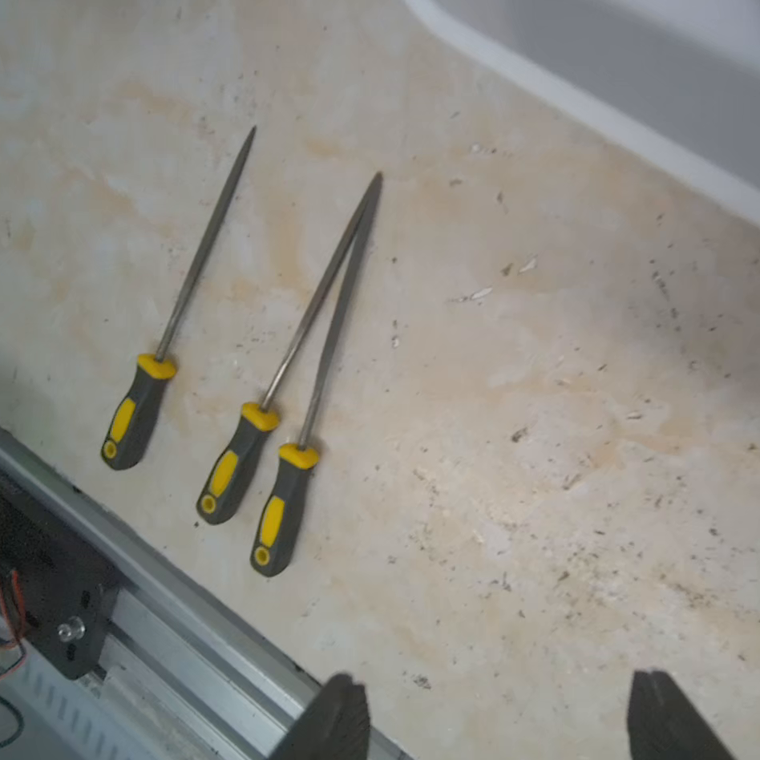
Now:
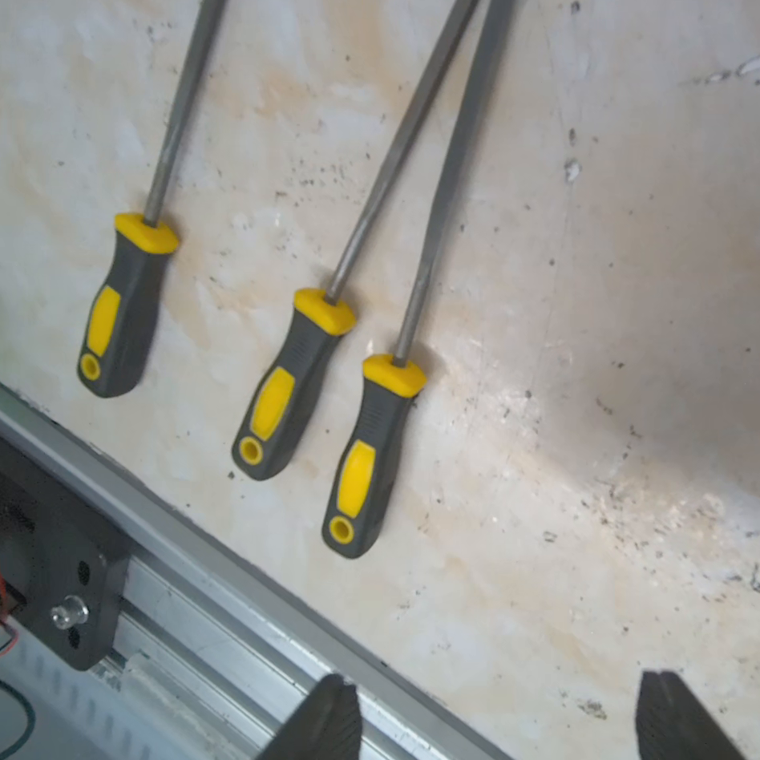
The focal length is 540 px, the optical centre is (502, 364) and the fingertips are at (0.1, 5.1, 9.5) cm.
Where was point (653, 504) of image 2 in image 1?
[447, 535]
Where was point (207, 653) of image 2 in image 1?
[168, 661]
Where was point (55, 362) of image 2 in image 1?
[84, 447]
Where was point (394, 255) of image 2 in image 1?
[302, 383]
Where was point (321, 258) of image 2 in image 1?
[260, 384]
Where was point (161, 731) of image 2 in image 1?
[128, 730]
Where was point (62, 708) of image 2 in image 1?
[52, 719]
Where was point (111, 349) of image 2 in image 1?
[125, 438]
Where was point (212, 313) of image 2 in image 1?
[193, 415]
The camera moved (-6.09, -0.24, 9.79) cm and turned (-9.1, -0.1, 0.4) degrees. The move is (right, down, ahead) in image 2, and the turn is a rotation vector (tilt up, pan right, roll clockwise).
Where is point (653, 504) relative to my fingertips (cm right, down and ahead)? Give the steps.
In image 1: (447, 535)
Lens distortion: small
Without the rotation = (447, 535) rotated by (9.1, 0.1, -0.4) degrees = (451, 445)
Shift in x = 451 − 653 = -202 px
Pixels from centre = 451 − 502 = -51 px
Depth = (focal length × move right − pixels from centre × move ahead) ÷ shift = (540 × (-6.09) − (-51) × 9.79) ÷ (-202) = (-3288.6 − (-499.29)) ÷ (-202) = -2789.31 ÷ (-202) = 13.8 cm
Right of the camera ≈ 3.9 cm
Down from the camera ≈ 3.3 cm
Offset = (right, down, depth) − fingertips = (3.9, 3.3, 13.8) − (0.1, 5.1, 9.5) = (3.8, -1.8, 4.3) cm
Between the fingers? no
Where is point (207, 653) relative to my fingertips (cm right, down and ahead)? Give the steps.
In image 1: (168, 661)
Lens distortion: small
Without the rotation = (168, 661) rotated by (9.1, 0.1, -0.4) degrees = (194, 559)
Shift in y = 559 − 653 = -94 px
Pixels from centre = 559 − 364 = 195 px
Depth = (focal length × move down − pixels from centre × move ahead) ÷ shift = (540 × (-0.24) − 195 × 9.79) ÷ (-94) = (-129.6 − 1909.05) ÷ (-94) = -2038.65 ÷ (-94) = 21.7 cm
Right of the camera ≈ -11.9 cm
Down from the camera ≈ 10.8 cm
Offset = (right, down, depth) − fingertips = (-11.9, 10.8, 21.7) − (0.1, 5.1, 9.5) = (-12.0, 5.7, 12.2) cm
Between the fingers? no
